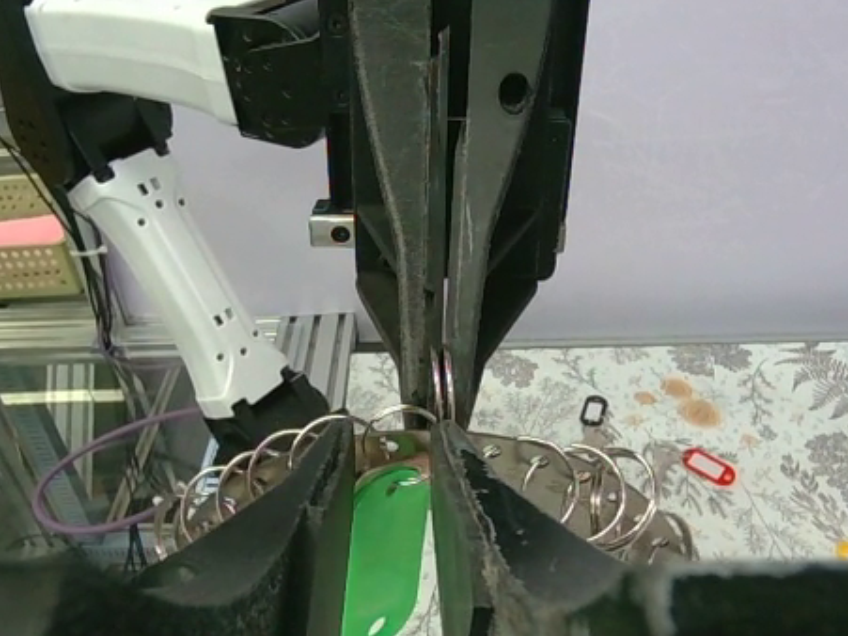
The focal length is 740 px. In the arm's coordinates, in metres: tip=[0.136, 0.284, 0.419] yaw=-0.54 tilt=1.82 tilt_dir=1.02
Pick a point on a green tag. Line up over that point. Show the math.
Green tag: at (393, 493)
Going straight down, the gripper lands at: (397, 479)
Error right in the picture ≈ -0.002 m
Error up in the picture ≈ -0.003 m
Picture right, in the arm's axes = (cos(yaw), sin(yaw)) = (cos(-0.54), sin(-0.54)) = (0.858, -0.514)
Picture up, in the arm's axes = (-sin(yaw), cos(yaw)) = (0.514, 0.858)
Move = error right · picture right + error up · picture up = -0.002 · (0.858, -0.514) + (-0.003) · (0.514, 0.858) = (-0.003, -0.002) m
New position = tip + move = (0.136, 0.284) + (-0.003, -0.002) = (0.133, 0.282) m
Length of the move = √((-0.003)² + (-0.002)²) = 0.004 m
Lined up to begin with (within 0.02 m)? 0.004 < 0.02, so yes
